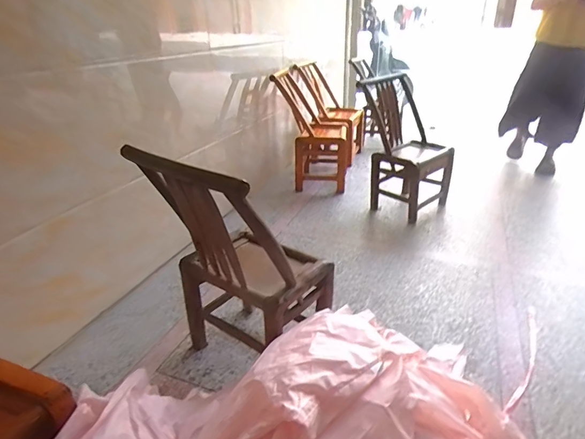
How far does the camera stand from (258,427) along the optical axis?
668mm

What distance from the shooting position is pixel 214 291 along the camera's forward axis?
142.0 centimetres

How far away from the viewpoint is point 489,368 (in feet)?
3.679

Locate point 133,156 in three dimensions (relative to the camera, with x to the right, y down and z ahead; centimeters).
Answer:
(-34.0, -13.5, 85.0)

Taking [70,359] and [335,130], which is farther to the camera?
[335,130]

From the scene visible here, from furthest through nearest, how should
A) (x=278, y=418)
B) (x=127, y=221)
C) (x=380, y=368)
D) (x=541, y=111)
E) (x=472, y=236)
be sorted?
1. (x=541, y=111)
2. (x=472, y=236)
3. (x=127, y=221)
4. (x=380, y=368)
5. (x=278, y=418)

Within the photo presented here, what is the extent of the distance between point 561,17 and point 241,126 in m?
1.682

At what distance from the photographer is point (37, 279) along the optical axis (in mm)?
1044

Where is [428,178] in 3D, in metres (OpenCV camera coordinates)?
(0.646, -0.194, 1.882)

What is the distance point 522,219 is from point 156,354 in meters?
1.683

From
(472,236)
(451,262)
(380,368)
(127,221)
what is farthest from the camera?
(472,236)

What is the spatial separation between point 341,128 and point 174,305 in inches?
56.09

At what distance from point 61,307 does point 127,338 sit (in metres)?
0.216

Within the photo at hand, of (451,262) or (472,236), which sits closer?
(451,262)

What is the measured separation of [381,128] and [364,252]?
2.186 feet

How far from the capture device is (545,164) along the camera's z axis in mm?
2410

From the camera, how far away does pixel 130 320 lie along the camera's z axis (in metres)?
1.284

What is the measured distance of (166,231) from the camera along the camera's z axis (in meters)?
1.481

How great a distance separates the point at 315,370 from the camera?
2.433 feet

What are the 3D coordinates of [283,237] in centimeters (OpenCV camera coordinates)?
(-4.0, 8.1, 174.8)

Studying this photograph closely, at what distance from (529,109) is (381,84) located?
1.109 metres

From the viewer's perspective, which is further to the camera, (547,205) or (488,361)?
(547,205)

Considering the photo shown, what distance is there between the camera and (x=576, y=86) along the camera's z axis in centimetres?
219.9
